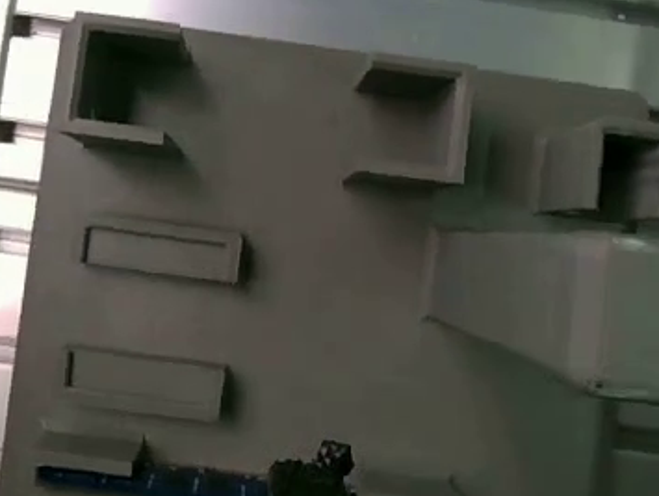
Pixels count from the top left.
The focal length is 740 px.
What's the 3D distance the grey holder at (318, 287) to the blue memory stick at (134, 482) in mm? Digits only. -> 90
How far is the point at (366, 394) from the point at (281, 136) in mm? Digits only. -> 97
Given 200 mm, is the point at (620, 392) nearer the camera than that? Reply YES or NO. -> YES.
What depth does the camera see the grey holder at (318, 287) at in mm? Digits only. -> 264
